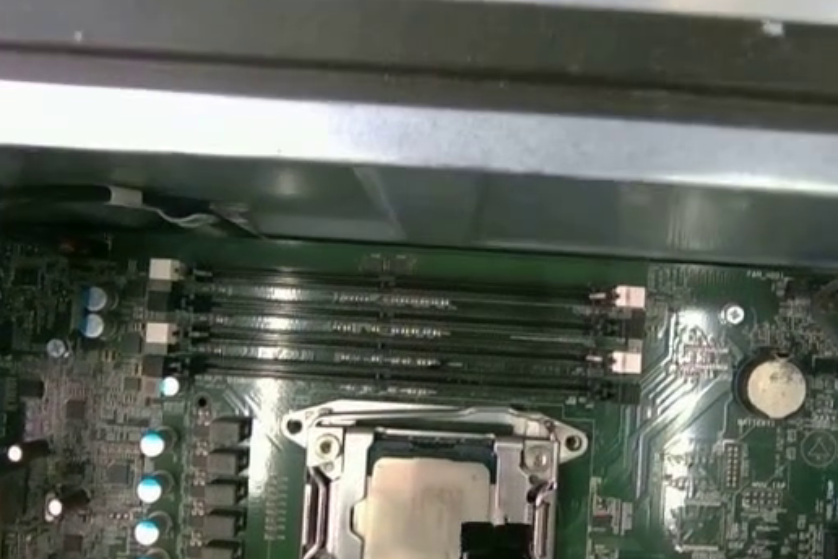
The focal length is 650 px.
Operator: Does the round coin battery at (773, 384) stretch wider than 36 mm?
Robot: no
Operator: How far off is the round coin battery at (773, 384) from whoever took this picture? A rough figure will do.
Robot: 21 cm
